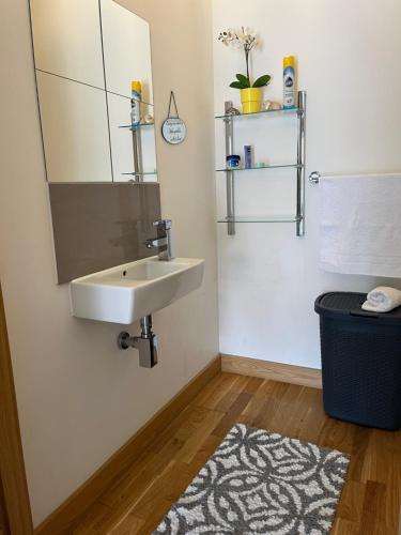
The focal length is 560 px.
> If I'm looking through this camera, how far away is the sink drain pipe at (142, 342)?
Close to 203.9 centimeters.
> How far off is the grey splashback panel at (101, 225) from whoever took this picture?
The camera is 194.7 centimeters from the grey splashback panel at (101, 225).
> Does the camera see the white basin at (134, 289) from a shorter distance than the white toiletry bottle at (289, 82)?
Yes
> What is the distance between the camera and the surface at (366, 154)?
Maybe 237.3 centimeters.
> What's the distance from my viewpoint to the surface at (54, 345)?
The camera is 179.2 centimeters from the surface at (54, 345).
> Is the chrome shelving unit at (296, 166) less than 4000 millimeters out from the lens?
Yes
